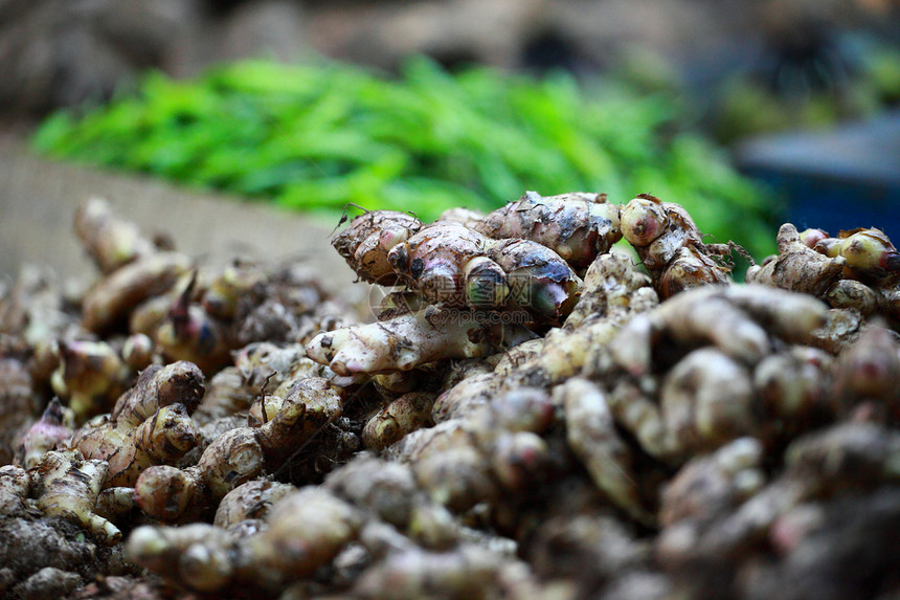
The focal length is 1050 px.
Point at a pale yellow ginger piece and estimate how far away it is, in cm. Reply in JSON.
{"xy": [253, 554], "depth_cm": 42.3}
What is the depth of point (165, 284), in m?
0.779
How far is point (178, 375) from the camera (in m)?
0.553
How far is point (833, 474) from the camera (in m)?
0.366
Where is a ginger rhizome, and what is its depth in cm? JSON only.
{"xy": [145, 424], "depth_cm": 53.7}
